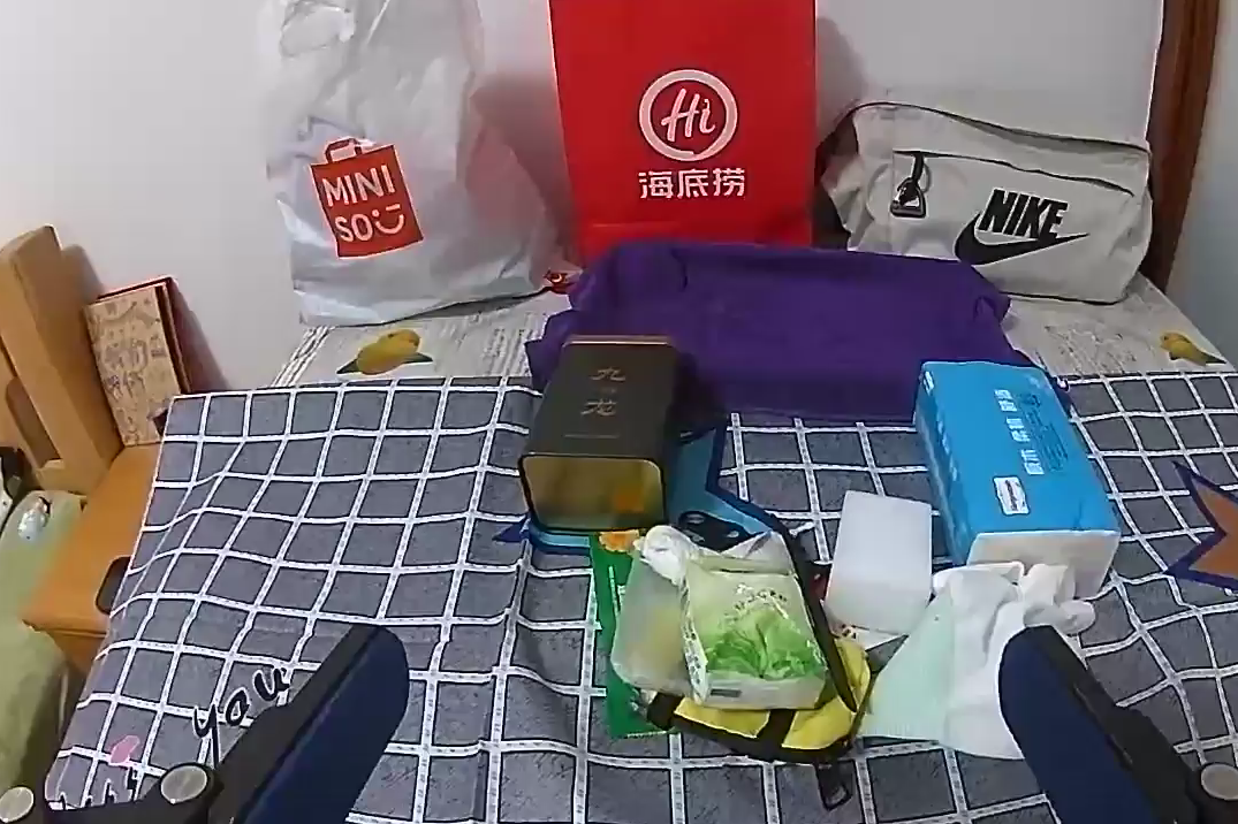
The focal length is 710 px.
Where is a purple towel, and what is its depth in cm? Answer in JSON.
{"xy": [810, 333], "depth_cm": 57.4}
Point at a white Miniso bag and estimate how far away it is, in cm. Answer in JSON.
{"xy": [407, 203], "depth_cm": 51.8}
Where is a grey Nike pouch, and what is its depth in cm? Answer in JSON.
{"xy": [1053, 213], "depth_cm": 59.8}
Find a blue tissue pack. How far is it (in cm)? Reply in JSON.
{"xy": [1015, 479], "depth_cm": 35.2}
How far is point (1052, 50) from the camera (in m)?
0.666
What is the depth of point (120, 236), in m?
0.661
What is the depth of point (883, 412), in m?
0.479
